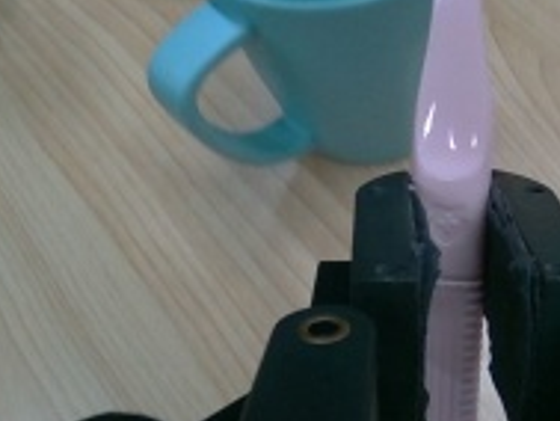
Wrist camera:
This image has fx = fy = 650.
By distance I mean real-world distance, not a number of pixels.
How far is point (223, 217) away from point (7, 383)?
Answer:
96 mm
I want to know how far point (7, 383) is from the camera.
Answer:
252 mm
Distance of point (223, 217) from the lens?
Answer:
258 mm
Say the depth of point (51, 375).
Answer:
249 mm
